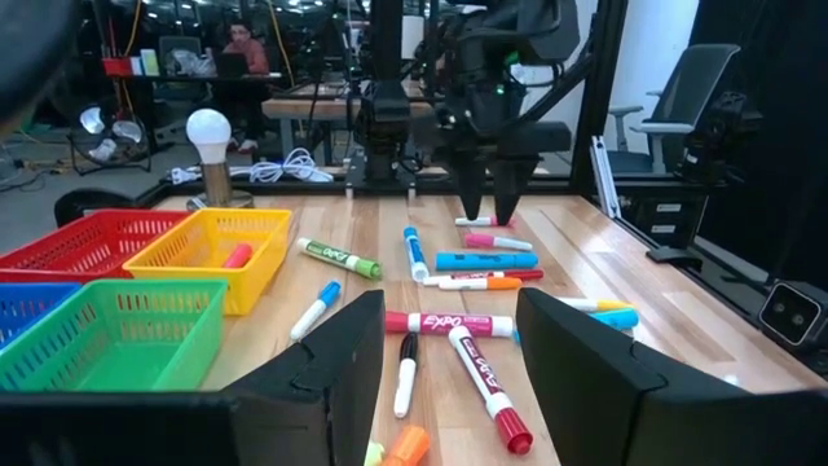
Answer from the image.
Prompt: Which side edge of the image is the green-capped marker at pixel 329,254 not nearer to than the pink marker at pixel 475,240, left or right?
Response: right

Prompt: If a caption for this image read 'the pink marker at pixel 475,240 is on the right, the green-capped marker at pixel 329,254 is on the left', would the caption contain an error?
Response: no

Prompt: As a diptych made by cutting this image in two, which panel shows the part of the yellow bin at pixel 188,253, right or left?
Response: left

